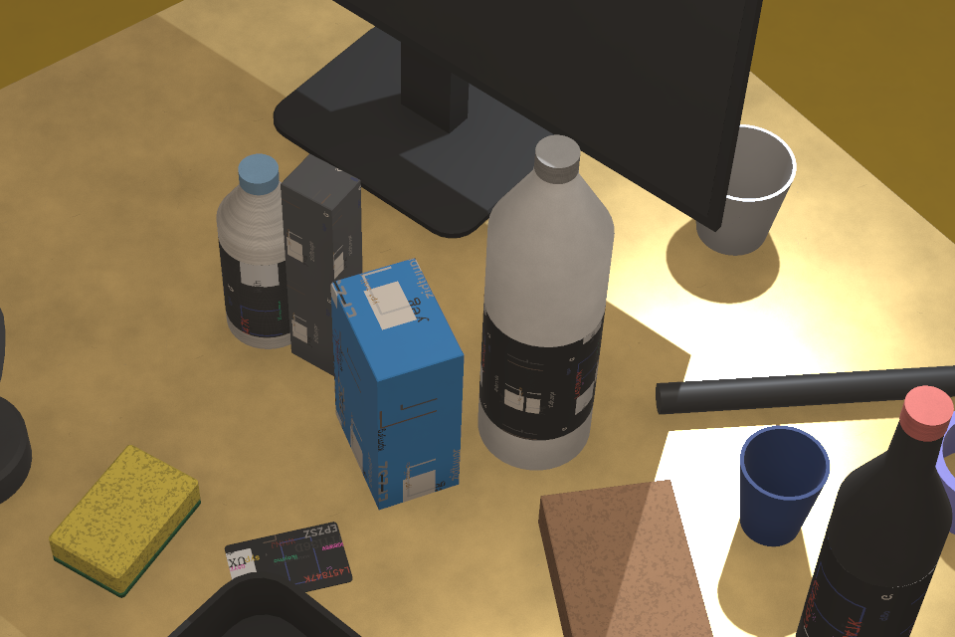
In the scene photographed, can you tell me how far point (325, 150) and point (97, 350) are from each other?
0.273 metres

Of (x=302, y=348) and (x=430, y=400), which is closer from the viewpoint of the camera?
(x=430, y=400)

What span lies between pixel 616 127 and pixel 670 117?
6.4 cm

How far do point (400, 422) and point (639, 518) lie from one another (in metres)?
0.192

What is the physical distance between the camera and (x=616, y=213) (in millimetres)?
1775

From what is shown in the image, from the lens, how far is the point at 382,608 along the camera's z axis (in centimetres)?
153.0

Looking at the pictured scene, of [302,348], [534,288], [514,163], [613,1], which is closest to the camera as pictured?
[534,288]

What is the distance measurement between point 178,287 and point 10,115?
248mm

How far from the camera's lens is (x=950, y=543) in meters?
1.579

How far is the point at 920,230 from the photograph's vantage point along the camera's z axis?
1.773 m

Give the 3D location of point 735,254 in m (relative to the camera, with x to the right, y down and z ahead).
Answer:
(0.215, -0.053, 1.748)

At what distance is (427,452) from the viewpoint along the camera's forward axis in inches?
60.93

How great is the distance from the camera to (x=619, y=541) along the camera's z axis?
1527 mm

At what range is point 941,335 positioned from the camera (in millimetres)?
1703

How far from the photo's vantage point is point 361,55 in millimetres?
1869

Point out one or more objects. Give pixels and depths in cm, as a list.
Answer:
- bottle (884, 531): 134.4 cm

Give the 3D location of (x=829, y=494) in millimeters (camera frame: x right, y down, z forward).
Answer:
(269, 134, 1604)
